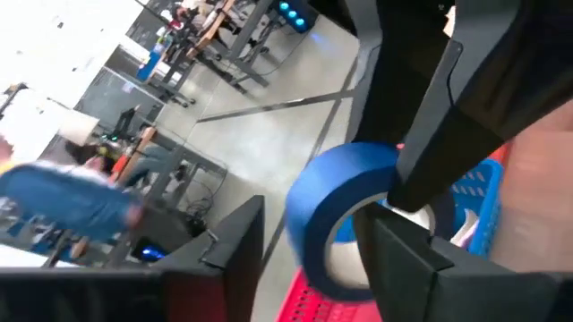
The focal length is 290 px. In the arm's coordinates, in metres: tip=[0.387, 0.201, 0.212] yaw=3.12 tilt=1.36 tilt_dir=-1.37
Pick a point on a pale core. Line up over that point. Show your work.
Pale core: pixel (345, 255)
Where the gripper would land: (315, 214)
Gap right in the picture: about -0.005 m, after correcting for the viewing angle (in raw pixels, the point is right of the landing spot)
Gap up in the picture: about -0.004 m
Picture right, in the arm's axes = (cos(yaw), sin(yaw)) = (cos(3.12), sin(3.12)) = (-1.000, 0.022)
Picture up, in the arm's axes = (-sin(yaw), cos(yaw)) = (-0.022, -1.000)
Move = gap right * picture right + gap up * picture up = -0.005 * (-1.000, 0.022) + (-0.004) * (-0.022, -1.000) = (0.005, 0.004) m
New position = tip + move = (0.387, 0.201) + (0.005, 0.004) = (0.392, 0.205) m
Length of the move = sqrt(0.005^2 + 0.004^2) = 0.006 m
Lined up already (within 0.02 m)? 0.006 < 0.02, so yes
